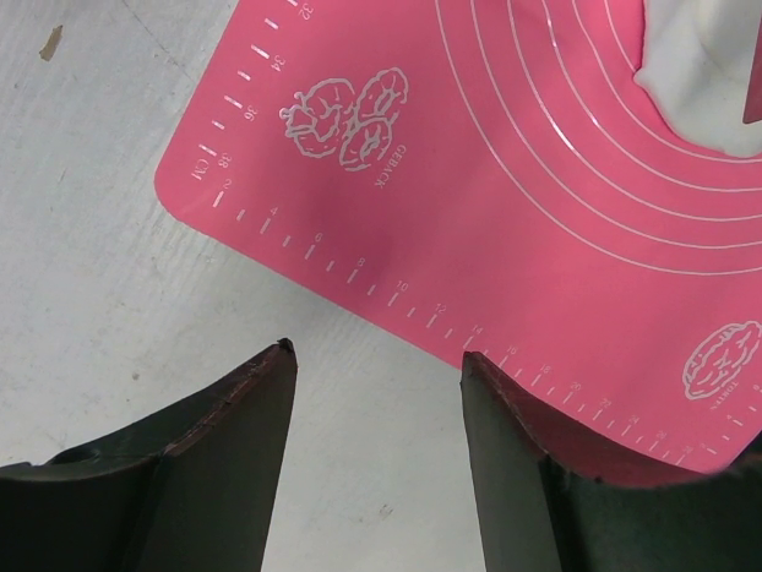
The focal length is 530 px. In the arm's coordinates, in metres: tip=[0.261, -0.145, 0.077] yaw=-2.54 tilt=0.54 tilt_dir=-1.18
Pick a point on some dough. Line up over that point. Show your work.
Dough: at (701, 31)
Spot straight below the gripper: (362, 283)
Gap right in the image ≈ 0.124 m
Gap up in the image ≈ 0.093 m
Image right, in the arm's axes = (cos(yaw), sin(yaw)) = (cos(-2.54), sin(-2.54)) = (-0.824, -0.566)
Image up, in the arm's axes = (-sin(yaw), cos(yaw)) = (0.566, -0.824)
Move = gap right × image right + gap up × image up = 0.124 × (-0.824, -0.566) + 0.093 × (0.566, -0.824) = (-0.050, -0.147) m
Target = tip + move = (0.261, -0.145) + (-0.050, -0.147) = (0.211, -0.292) m
Length of the move = √((-0.050)² + (-0.147)²) = 0.155 m
Lined up before the move (within 0.02 m)? 0.155 ≥ 0.02, so no
